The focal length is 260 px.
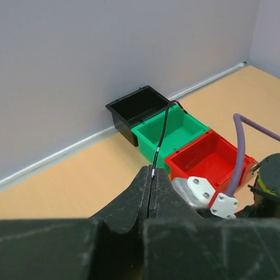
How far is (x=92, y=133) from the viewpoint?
71.5 centimetres

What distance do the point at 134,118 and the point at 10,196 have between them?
1.198ft

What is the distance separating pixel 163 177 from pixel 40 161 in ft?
1.975

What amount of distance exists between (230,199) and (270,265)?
0.217 meters

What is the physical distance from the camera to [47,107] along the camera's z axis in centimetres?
59.9

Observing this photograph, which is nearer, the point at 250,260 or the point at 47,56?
the point at 250,260

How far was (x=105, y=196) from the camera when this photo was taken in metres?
0.571

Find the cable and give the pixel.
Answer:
(163, 131)

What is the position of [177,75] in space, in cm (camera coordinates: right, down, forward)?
(11.3, -19.4, 77.5)

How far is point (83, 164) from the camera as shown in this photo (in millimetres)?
643

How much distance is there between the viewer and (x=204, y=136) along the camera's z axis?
56.4cm

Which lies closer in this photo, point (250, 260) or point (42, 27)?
point (250, 260)

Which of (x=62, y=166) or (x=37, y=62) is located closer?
(x=37, y=62)

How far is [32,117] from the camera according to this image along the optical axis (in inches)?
23.37

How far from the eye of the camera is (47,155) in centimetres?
67.2

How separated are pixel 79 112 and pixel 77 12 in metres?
0.229

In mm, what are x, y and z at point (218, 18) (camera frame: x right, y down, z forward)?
(229, -356, 734)

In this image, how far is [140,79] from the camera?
70.3 centimetres
